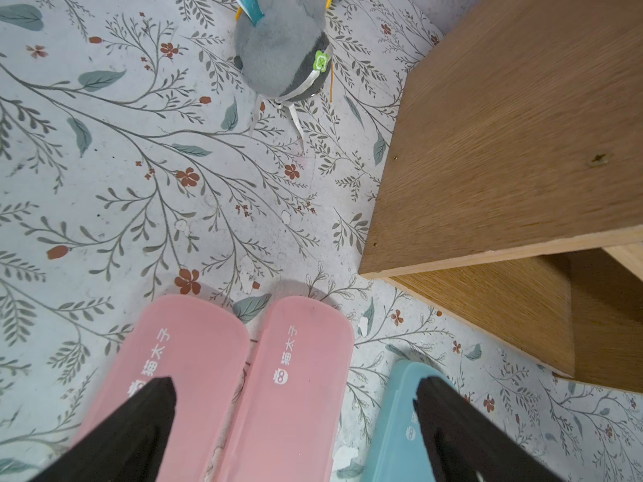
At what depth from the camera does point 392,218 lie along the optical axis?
0.804ft

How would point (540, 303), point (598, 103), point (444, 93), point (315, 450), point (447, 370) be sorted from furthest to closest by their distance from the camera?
1. point (540, 303)
2. point (447, 370)
3. point (444, 93)
4. point (315, 450)
5. point (598, 103)

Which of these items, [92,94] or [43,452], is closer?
[43,452]

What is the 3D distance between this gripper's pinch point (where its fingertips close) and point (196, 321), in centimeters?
10.7

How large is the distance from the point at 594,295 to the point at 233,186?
440mm

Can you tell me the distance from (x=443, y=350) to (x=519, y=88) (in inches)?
8.69

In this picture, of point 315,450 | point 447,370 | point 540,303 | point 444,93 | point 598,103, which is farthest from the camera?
point 540,303

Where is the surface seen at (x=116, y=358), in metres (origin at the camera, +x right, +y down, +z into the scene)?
(-0.129, 0.069, 0.161)

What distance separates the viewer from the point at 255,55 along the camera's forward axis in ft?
0.643

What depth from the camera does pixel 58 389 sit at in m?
0.146

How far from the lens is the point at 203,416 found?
0.536 ft

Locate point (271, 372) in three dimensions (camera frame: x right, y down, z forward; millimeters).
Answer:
(-36, 85, 185)

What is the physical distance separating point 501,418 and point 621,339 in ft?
0.526

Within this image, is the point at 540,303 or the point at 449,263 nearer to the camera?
the point at 449,263

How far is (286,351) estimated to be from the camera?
192 millimetres

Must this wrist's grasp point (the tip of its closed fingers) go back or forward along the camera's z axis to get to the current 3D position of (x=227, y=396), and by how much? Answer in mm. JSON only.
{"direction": "forward", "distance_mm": 77}

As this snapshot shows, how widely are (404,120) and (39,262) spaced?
0.330 metres

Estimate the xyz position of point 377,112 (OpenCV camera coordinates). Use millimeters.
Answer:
(62, -137, 310)

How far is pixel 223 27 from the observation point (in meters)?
0.242

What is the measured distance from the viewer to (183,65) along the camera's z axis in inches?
8.55

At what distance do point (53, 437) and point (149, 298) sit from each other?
0.271ft

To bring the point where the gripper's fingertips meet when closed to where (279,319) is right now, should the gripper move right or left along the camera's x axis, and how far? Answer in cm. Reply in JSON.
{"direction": "left", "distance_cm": 2.5}

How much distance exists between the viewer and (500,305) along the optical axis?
30.5 cm

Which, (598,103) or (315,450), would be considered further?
(315,450)

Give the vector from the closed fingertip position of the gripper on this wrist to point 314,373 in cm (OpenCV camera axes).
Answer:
(0.1, 4.1, 10.2)

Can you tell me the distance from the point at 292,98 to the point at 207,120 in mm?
74

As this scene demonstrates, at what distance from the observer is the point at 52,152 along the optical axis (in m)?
0.165
